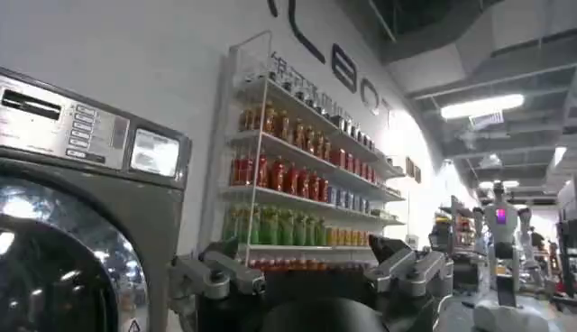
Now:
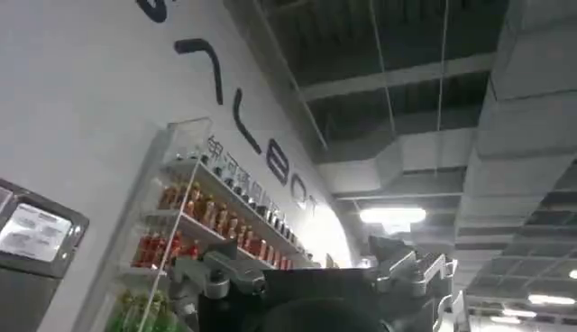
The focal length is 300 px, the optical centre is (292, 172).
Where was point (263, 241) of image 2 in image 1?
[342, 150]
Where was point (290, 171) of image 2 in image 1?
[358, 76]
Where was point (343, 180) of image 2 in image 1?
[419, 76]
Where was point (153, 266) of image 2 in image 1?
[248, 183]
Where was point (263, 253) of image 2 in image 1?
[343, 163]
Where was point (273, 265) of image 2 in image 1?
[355, 172]
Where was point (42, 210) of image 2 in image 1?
[155, 133]
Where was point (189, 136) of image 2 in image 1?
[252, 56]
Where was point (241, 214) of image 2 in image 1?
[316, 126]
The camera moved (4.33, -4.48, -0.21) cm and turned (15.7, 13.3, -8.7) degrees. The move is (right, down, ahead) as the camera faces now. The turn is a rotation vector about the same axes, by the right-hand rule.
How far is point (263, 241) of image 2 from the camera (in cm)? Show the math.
Match in image 1: (342, 150)
Lens distortion: small
Corrected for the turn = (342, 150) rotated by (-15.7, -13.3, 8.7) degrees = (268, 235)
Shift in y = 235 − 241 = -6 px, too small to triangulate
Estimated depth ≈ 261.1 cm
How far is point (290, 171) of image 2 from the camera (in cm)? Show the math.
Match in image 1: (358, 76)
Lens distortion: small
Corrected for the turn = (358, 76) rotated by (-15.7, -13.3, 8.7) degrees = (293, 168)
Shift in x = 293 − 290 = 3 px, too small to triangulate
Estimated depth ≈ 404.8 cm
